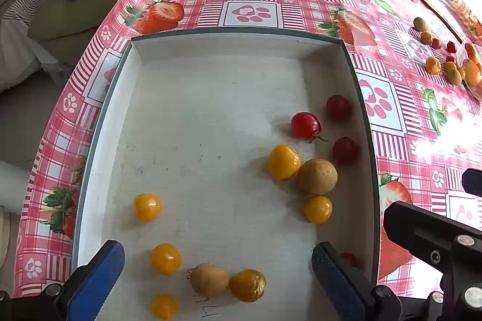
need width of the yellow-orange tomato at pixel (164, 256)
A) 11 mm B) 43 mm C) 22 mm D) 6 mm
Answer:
C
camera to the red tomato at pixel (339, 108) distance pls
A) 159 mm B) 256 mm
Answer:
A
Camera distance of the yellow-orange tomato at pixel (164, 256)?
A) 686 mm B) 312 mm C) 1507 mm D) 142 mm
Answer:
D
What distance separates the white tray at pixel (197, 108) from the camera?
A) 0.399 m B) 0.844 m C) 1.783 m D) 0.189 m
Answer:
D
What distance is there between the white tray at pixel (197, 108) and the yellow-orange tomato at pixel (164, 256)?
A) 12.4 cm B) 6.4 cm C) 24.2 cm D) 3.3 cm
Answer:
A
